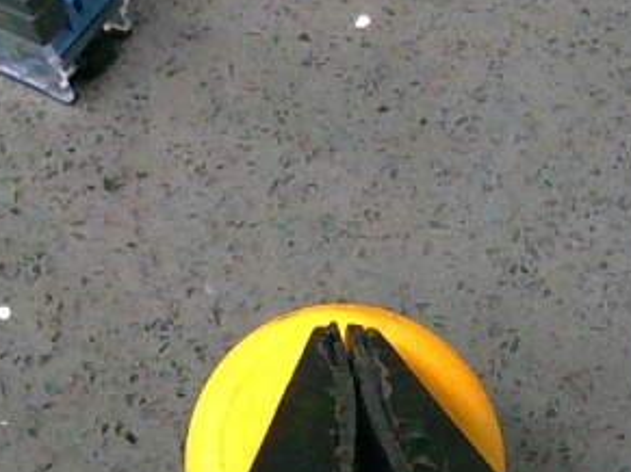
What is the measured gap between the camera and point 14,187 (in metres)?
0.211

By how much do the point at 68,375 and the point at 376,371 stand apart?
118 millimetres

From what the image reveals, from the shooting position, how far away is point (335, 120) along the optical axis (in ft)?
0.706

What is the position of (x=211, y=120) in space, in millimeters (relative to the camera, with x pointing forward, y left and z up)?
(217, 27, 30)

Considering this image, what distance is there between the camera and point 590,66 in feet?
0.718

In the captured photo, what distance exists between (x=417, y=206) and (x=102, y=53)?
9.4 centimetres

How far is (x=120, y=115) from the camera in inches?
8.60

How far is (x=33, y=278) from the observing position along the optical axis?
0.656 ft

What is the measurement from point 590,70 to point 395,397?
15.6 centimetres

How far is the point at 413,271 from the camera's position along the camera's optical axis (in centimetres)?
19.7

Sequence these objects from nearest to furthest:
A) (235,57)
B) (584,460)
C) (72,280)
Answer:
(584,460) → (72,280) → (235,57)

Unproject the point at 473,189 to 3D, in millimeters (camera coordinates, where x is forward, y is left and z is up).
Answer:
(205, -37, 11)

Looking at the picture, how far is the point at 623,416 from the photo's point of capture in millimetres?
182

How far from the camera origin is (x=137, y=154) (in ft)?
0.699

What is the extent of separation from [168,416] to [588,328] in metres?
0.091

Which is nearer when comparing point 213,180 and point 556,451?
point 556,451

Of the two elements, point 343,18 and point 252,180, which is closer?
point 252,180

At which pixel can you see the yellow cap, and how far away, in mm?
[462, 390], 109 mm
